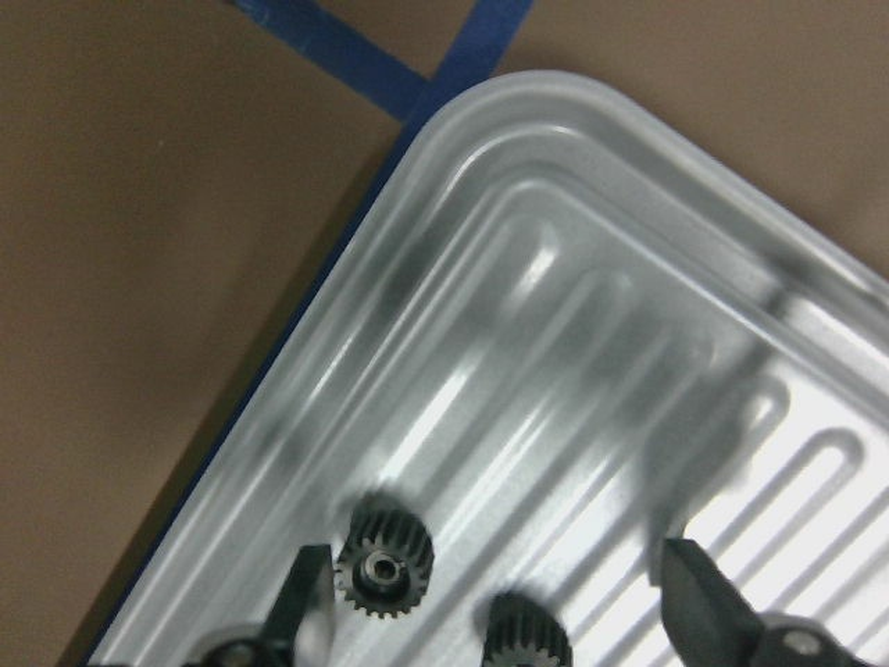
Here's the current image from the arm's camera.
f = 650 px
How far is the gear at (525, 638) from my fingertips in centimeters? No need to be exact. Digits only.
2

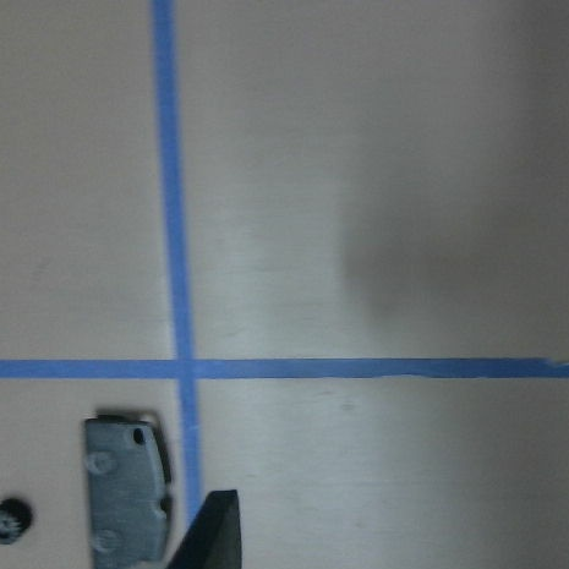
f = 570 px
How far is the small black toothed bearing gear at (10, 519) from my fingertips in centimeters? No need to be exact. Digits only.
25

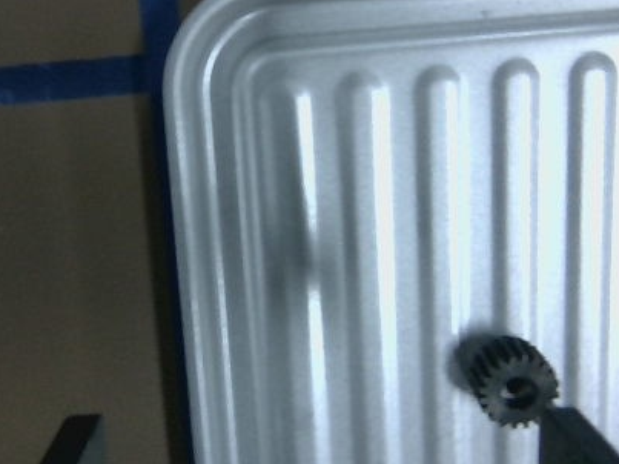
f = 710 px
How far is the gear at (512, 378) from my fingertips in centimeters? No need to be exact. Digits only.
6

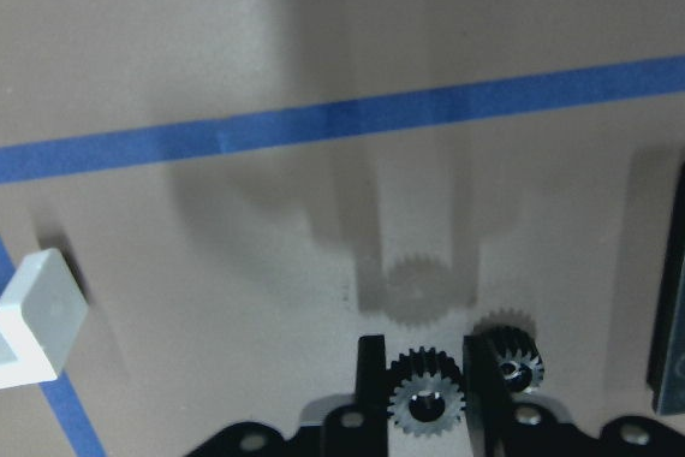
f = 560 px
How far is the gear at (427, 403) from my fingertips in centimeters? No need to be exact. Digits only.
1

